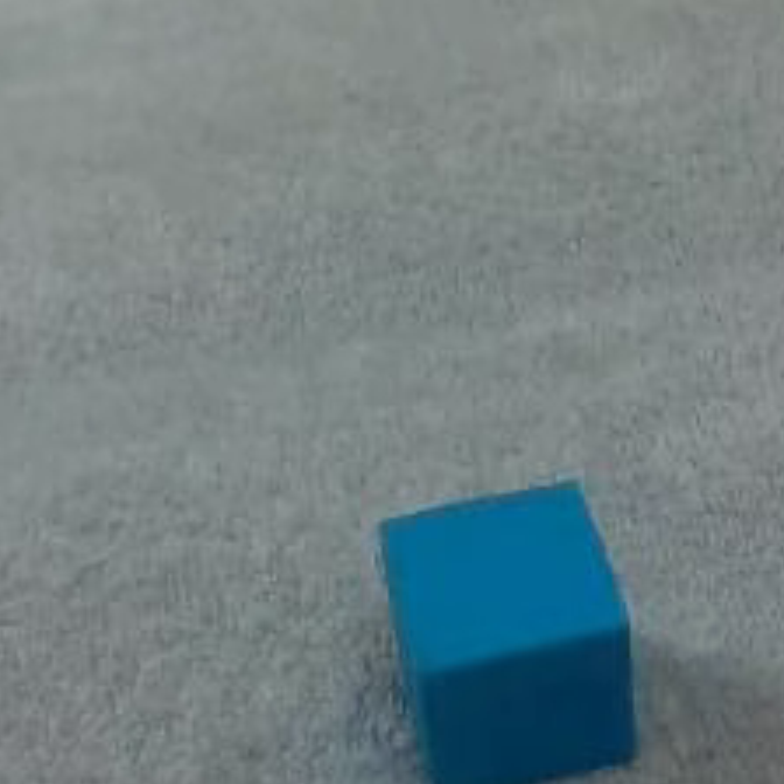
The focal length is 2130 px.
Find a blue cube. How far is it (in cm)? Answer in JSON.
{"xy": [505, 600], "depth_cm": 36.4}
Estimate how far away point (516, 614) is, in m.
0.362
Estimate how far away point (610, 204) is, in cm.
50.6
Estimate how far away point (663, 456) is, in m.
0.444
